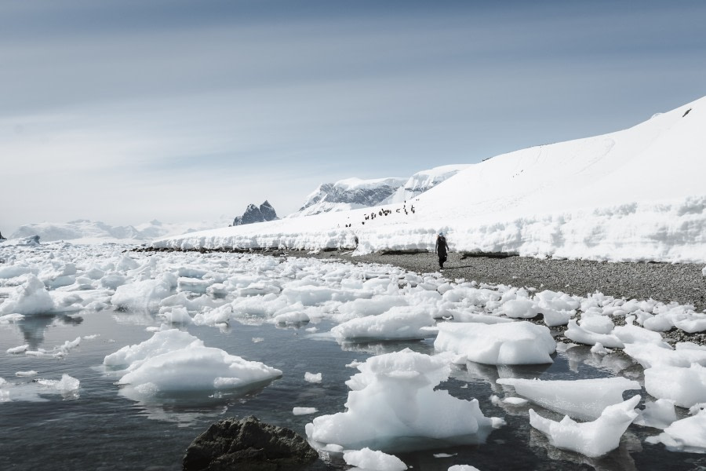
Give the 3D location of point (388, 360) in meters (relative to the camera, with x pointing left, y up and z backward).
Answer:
(-0.29, -1.00, -3.88)

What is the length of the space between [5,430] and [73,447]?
0.83 m

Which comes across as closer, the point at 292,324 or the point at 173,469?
the point at 173,469

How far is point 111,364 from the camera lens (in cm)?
591

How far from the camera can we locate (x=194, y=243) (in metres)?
52.8

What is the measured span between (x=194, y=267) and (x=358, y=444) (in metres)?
16.6

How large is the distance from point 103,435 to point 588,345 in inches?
230

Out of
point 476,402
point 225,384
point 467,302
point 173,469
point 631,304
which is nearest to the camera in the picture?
point 173,469

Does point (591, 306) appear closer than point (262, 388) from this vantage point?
No

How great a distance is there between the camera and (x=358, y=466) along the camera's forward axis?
3242mm

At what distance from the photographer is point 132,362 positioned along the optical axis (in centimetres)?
586

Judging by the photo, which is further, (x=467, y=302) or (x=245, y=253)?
(x=245, y=253)

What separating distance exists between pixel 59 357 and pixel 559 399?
610cm

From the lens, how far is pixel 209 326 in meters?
8.85

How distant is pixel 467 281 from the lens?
13195mm

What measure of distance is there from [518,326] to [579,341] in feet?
3.92

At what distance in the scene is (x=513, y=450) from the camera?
11.4 feet

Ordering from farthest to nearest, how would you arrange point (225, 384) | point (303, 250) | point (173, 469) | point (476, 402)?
point (303, 250), point (225, 384), point (476, 402), point (173, 469)

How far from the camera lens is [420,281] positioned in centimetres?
1384

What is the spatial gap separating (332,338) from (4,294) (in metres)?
11.6

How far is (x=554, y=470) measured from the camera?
3178 millimetres

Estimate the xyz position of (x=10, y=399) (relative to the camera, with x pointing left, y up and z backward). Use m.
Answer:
(3.35, -1.60, -4.75)

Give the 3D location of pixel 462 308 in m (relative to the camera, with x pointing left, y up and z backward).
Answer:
(-2.09, -1.40, -9.28)
